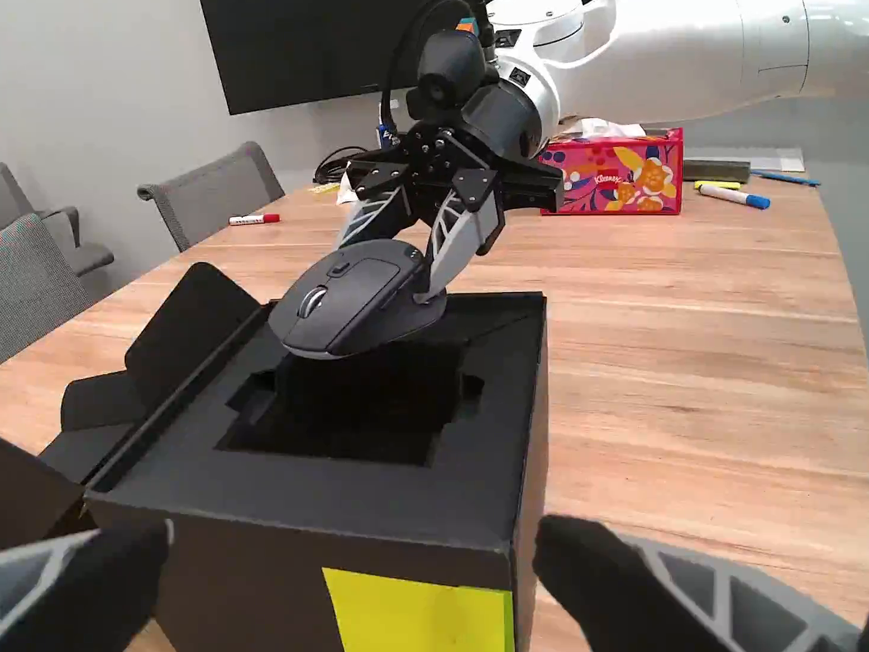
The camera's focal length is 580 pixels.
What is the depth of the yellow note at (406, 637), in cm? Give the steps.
Actual span ≈ 8.0 cm
Opposite edges: (338, 629), (513, 651)
Apparent span = √((513 − 338)² + (651 − 629)²) = 176 px
Depth = focal length × actual span / apparent span = 580 × 8.0 / 176 = 26.4 cm
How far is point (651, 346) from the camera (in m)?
0.578
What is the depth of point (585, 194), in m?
0.931
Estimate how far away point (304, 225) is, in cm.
120.8
